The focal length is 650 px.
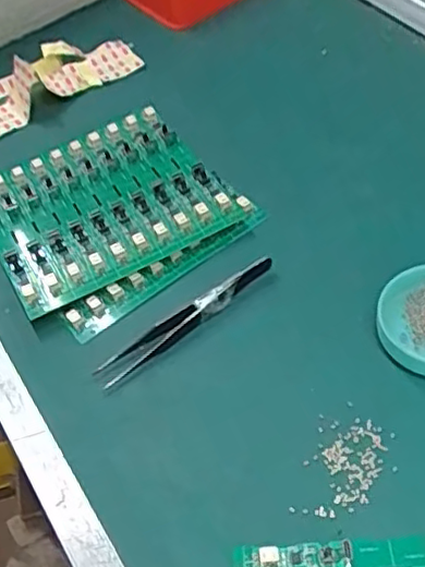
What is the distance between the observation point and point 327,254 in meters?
0.385

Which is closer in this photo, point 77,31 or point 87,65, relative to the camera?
point 87,65

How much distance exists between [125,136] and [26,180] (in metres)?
0.074

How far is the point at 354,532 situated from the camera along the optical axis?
273 millimetres

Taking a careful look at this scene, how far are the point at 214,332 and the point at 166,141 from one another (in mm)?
152

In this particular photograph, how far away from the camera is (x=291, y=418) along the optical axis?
1.029 ft

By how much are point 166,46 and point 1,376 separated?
32.8cm

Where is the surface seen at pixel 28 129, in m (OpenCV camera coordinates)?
(-0.140, -0.115, 0.512)

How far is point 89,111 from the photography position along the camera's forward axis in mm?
530

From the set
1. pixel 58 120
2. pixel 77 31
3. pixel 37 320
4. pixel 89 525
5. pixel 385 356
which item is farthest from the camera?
pixel 77 31

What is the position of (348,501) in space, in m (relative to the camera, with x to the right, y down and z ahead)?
(0.062, 0.099, 0.284)

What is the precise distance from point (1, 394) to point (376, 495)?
0.201 metres

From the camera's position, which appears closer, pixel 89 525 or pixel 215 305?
pixel 89 525

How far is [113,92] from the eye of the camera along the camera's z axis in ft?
1.758

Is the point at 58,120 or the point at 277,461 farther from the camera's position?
the point at 58,120

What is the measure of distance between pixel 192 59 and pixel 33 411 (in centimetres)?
33.8

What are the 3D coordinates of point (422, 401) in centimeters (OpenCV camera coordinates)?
(10.3, 5.8, 31.3)

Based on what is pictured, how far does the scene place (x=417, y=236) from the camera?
38.2 centimetres

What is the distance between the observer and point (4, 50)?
1.955ft

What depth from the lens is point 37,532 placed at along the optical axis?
1049 mm

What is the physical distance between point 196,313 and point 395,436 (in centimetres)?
12.4

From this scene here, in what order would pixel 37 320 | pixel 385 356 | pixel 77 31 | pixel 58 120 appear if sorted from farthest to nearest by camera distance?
pixel 77 31, pixel 58 120, pixel 37 320, pixel 385 356

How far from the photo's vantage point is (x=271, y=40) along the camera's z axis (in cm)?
54.6
